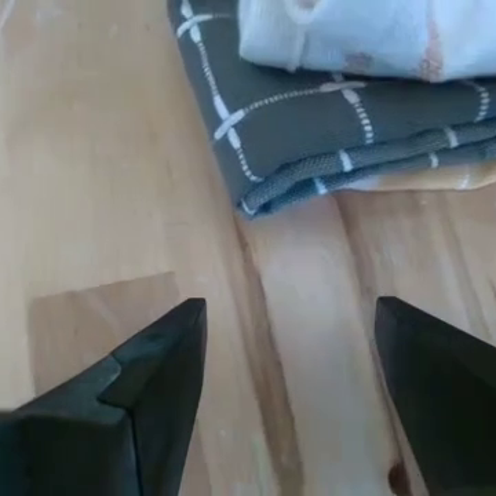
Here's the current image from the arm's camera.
How much left-right adjustment before the fingers are lined up with the white towel located at (466, 46)?
A: 4.3 centimeters to the left
B: 4.3 centimeters to the right
Answer: B: 4.3 centimeters to the right
Please estimate how far the white towel located at (466, 46) lies ahead of the gripper tips along its pointing axis.
A: 0.4 centimeters
B: 0.8 centimeters
C: 1.4 centimeters
D: 2.6 centimeters
Answer: D: 2.6 centimeters
Quick sanity check: is the grey towel located at (313, 130) closer than 3 centimeters to the end effector tips?
A: Yes
B: No
Answer: B: No
Based on the wrist camera, what up or down move of the end effector aligns it with the white towel located at (466, 46)?
A: 6.4 centimeters up
B: 6.4 centimeters down
Answer: A: 6.4 centimeters up
